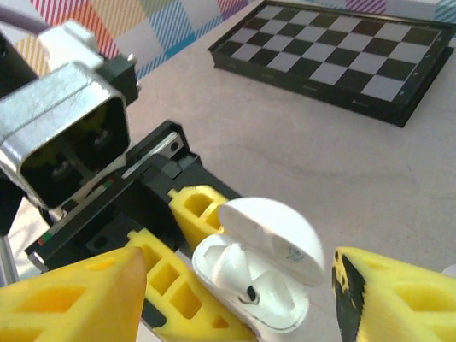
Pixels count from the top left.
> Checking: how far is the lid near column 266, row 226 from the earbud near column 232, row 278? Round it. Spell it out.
two centimetres
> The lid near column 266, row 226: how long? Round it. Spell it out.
four centimetres
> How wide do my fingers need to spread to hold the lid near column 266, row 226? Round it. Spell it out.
two centimetres
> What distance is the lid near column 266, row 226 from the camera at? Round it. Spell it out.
twelve centimetres
